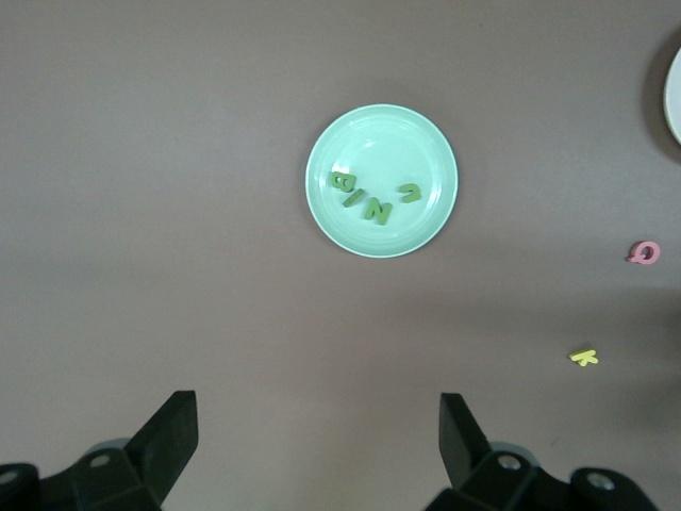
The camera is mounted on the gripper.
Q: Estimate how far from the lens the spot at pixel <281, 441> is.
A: 64.3 cm
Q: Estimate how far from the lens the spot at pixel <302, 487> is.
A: 65.5 cm
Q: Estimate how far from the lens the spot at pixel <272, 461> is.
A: 65.0 cm
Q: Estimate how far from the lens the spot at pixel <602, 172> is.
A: 55.3 cm
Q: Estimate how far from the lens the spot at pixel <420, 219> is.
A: 56.3 cm
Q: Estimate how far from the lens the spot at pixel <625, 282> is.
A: 57.6 cm
